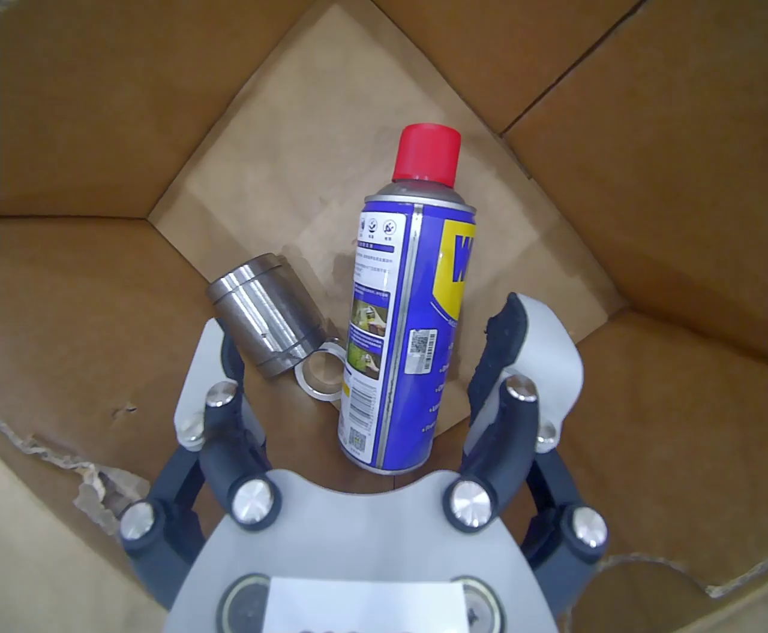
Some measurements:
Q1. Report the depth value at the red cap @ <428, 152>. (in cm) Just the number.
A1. 13.6

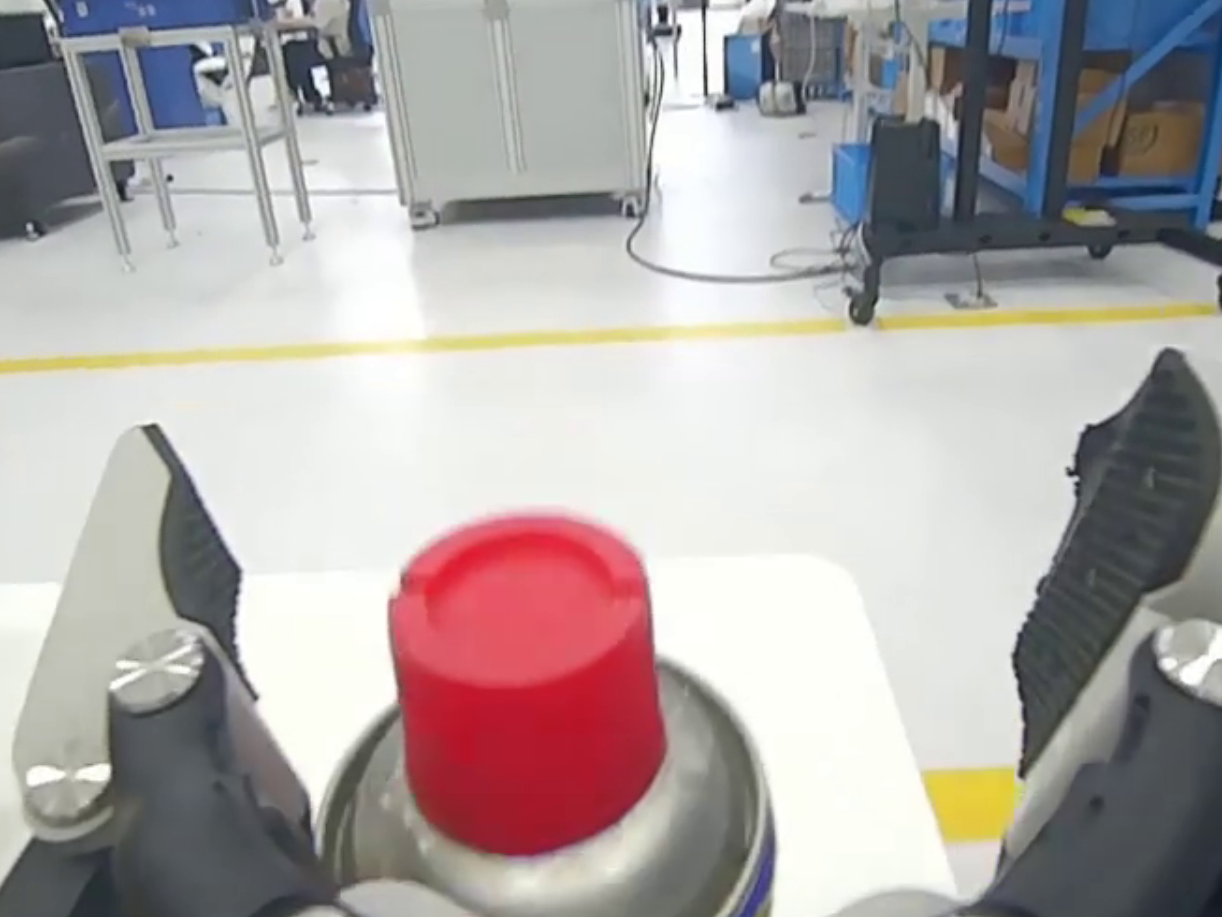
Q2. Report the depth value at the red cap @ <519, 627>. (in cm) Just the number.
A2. 10.9

